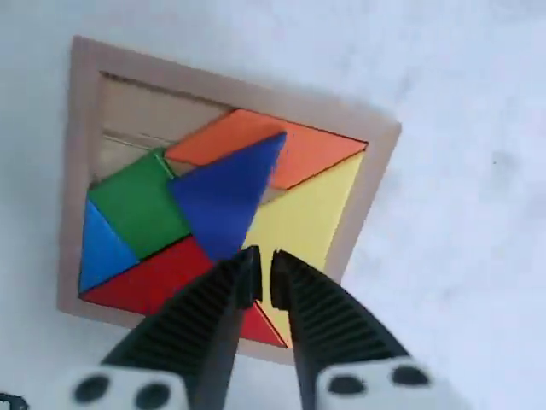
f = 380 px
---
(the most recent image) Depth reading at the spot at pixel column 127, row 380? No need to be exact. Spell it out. seven centimetres
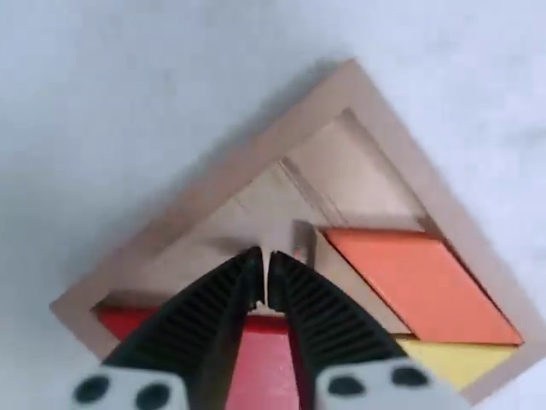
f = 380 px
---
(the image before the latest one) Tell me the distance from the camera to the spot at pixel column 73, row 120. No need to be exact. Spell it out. fourteen centimetres
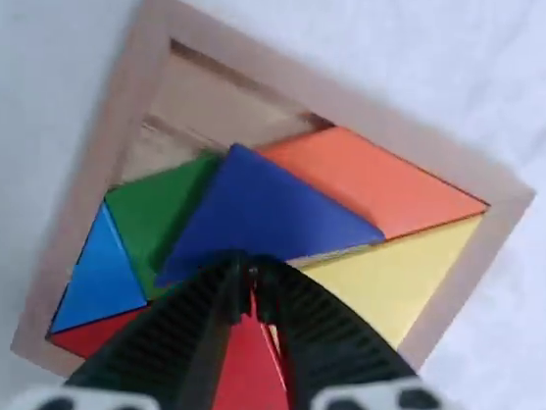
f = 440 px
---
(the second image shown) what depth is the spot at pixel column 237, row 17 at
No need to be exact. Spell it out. eleven centimetres
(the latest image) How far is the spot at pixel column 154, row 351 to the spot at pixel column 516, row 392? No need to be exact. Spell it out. twelve centimetres
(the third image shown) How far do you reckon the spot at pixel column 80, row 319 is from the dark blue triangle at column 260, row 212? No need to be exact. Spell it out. seven centimetres
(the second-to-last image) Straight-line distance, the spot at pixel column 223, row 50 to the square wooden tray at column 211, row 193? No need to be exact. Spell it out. four centimetres
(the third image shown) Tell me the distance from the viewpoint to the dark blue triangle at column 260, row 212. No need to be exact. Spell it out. twelve centimetres
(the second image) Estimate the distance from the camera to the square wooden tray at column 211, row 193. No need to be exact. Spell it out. eleven centimetres
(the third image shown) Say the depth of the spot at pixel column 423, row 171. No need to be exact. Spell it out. twelve centimetres
